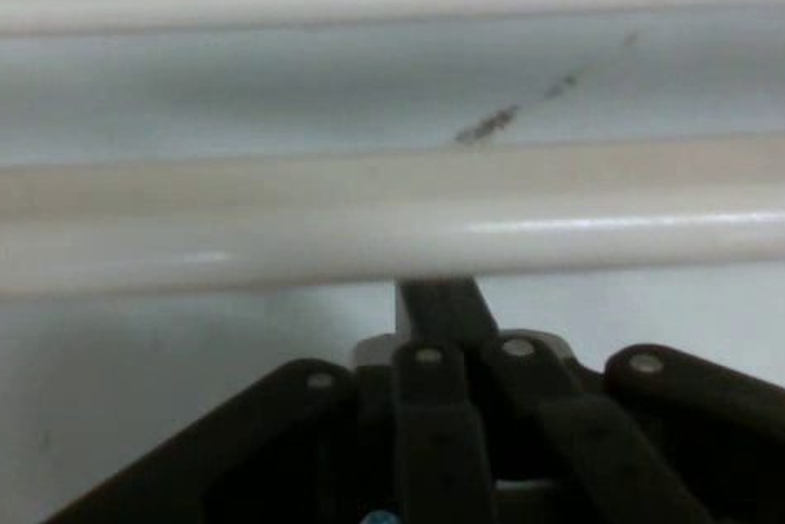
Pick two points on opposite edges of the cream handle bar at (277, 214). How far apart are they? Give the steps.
Real size ≈ 1.7 cm
Endpoints: (275, 159), (280, 284)
Apparent size = sqrt((280 - 275)^2 + (284 - 159)^2) = 125 px
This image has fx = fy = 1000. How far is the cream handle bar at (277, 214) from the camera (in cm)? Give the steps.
Depth = focal length * real size / apparent size = 1000 * 1.7 / 125 = 13.6 cm
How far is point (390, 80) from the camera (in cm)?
27.6
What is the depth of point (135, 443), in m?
0.26
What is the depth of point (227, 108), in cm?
27.4
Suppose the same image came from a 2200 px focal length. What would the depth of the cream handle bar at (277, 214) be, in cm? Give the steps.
Depth = focal length * real size / apparent size = 2200 * 1.7 / 125 = 29.9 cm
